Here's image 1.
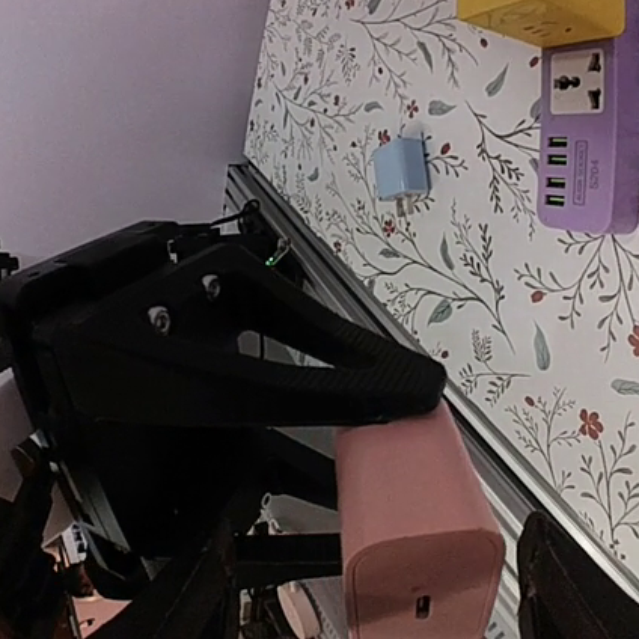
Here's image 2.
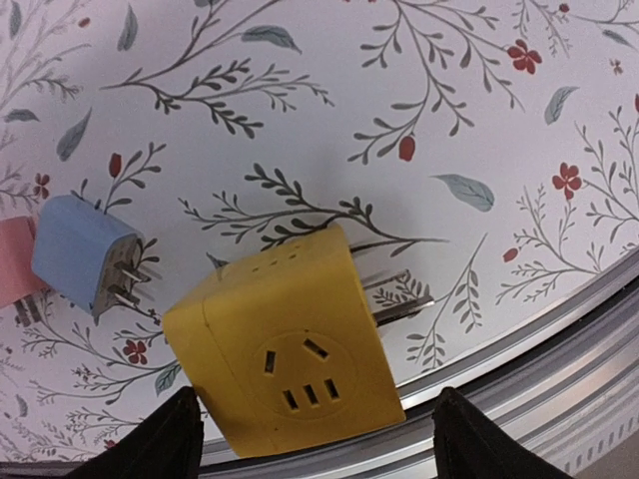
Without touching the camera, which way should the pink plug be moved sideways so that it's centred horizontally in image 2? right
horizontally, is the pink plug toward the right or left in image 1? right
